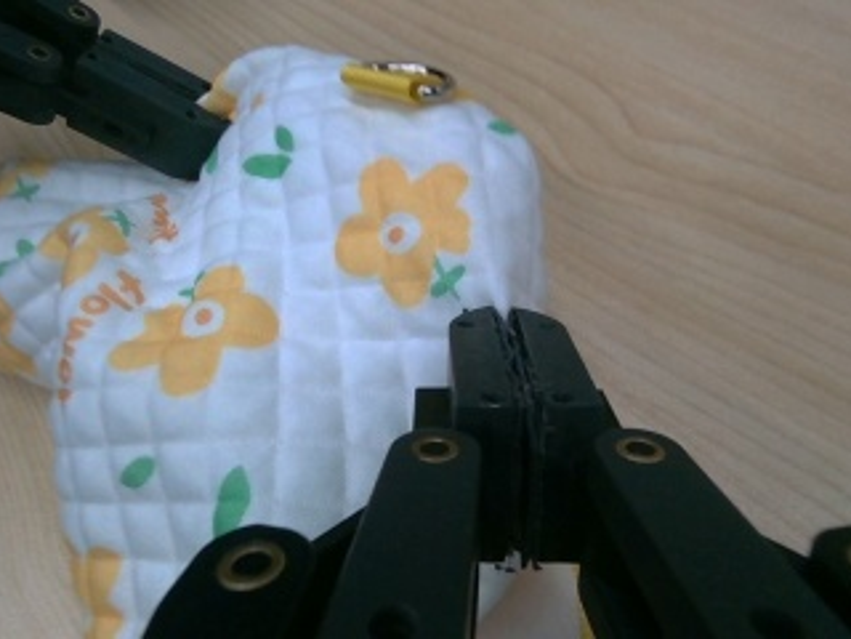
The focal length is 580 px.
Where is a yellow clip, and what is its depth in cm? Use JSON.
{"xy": [410, 83], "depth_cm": 12.5}
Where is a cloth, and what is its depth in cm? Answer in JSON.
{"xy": [222, 310], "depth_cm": 9.8}
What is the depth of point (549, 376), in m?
0.08
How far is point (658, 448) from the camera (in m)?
0.07
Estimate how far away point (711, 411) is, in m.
0.14
